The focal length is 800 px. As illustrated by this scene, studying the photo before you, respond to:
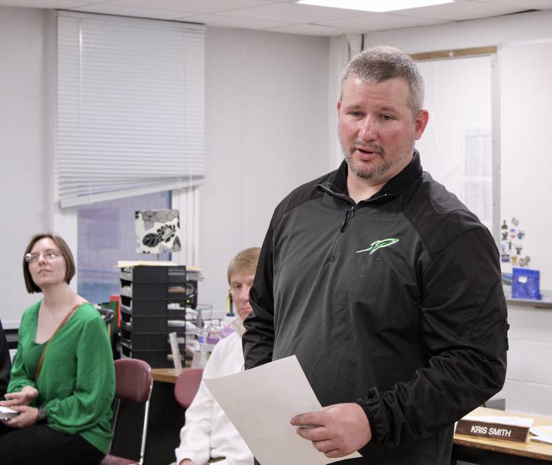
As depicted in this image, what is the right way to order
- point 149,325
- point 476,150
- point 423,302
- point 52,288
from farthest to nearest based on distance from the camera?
1. point 476,150
2. point 149,325
3. point 52,288
4. point 423,302

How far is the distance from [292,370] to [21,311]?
384cm

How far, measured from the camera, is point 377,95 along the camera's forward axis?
4.93 feet

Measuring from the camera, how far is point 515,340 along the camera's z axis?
4844mm

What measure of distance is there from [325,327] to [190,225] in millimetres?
3945

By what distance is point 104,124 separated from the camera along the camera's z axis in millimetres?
5094

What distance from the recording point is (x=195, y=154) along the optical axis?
5.40 m

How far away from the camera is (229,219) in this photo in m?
5.55

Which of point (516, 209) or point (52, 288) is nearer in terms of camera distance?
point (52, 288)

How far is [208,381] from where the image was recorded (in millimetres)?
1463

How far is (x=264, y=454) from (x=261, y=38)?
14.6ft

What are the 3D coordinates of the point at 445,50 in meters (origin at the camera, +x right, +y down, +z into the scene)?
(1.09, -1.17, 5.15)

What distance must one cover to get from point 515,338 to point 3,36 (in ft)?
11.7

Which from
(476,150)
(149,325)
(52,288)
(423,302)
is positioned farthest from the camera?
(476,150)

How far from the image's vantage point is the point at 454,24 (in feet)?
16.8

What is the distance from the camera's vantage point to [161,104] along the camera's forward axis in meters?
5.27

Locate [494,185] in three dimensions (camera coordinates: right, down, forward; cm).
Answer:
(134, -29, 491)

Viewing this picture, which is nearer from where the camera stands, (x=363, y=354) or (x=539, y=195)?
(x=363, y=354)

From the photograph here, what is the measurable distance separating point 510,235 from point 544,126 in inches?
26.4

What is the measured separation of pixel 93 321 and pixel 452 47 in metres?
3.02

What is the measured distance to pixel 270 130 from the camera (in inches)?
224

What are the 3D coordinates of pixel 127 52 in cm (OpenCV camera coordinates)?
(-95, -115, 512)

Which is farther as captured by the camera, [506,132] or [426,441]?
[506,132]
